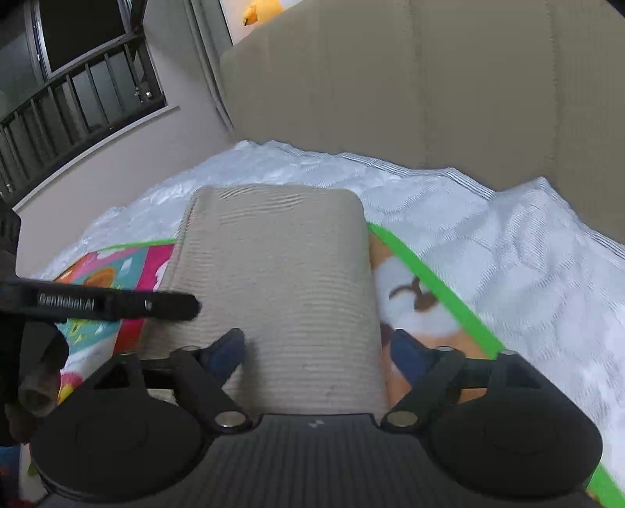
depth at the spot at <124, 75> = 1114 millimeters
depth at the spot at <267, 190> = 226 millimeters
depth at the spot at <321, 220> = 194 millimeters
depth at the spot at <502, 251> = 217 millimeters
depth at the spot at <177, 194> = 583 millimeters
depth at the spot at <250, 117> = 717 millimeters
